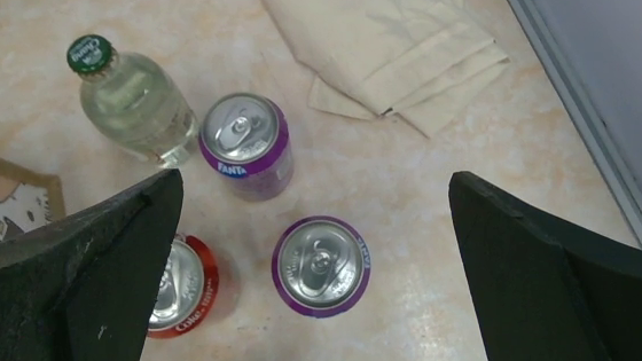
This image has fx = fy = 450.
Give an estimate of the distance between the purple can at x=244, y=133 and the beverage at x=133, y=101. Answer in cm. distance from the purple can at x=244, y=133 to the beverage at x=133, y=101 is roughly 7.9 cm
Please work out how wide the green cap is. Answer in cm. The physical width of the green cap comes out to 2.7 cm.
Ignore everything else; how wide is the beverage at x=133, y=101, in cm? Edge to edge, the beverage at x=133, y=101 spans 6.2 cm.
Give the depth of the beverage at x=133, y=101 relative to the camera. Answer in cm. The beverage at x=133, y=101 is at a depth of 30.8 cm.
